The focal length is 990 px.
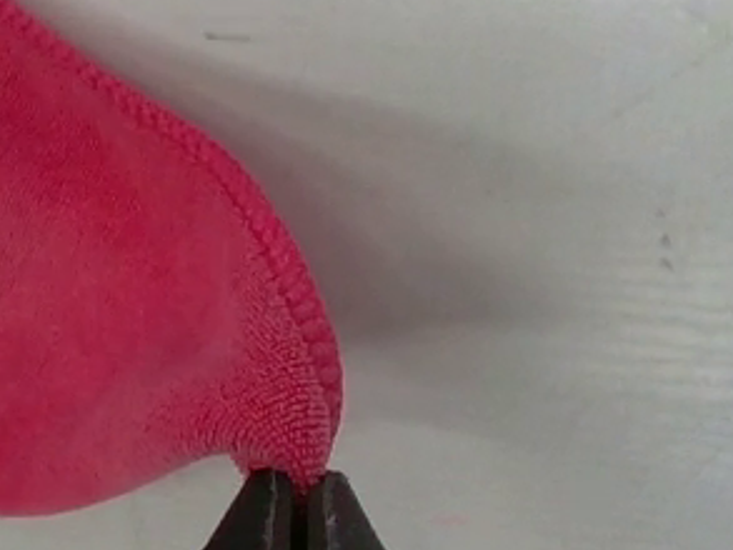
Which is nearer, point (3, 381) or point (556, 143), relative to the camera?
point (556, 143)

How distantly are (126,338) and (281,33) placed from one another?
0.071m

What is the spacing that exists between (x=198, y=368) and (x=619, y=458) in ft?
0.303

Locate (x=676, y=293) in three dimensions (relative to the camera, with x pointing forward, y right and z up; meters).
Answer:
(0.203, 0.062, -0.004)

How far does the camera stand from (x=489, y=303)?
20.8 cm

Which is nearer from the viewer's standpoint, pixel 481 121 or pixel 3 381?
pixel 481 121

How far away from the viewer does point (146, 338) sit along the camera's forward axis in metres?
0.209

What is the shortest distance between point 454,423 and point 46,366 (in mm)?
92

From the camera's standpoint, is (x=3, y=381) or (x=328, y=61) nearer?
(x=328, y=61)

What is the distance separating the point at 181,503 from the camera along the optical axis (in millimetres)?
230

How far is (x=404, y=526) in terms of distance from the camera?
22.4 cm

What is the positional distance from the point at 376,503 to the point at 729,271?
9.1 centimetres

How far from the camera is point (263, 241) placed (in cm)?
19.8

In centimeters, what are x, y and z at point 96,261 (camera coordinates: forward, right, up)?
(21.0, -5.8, 0.3)

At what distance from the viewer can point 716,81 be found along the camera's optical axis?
192mm

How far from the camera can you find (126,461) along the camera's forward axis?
21.8cm

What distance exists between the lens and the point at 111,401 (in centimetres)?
21.6

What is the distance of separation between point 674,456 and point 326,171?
0.313 ft

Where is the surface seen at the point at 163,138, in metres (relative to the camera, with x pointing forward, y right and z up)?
(0.203, -0.042, 0.028)

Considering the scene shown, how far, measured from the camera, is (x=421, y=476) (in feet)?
0.722
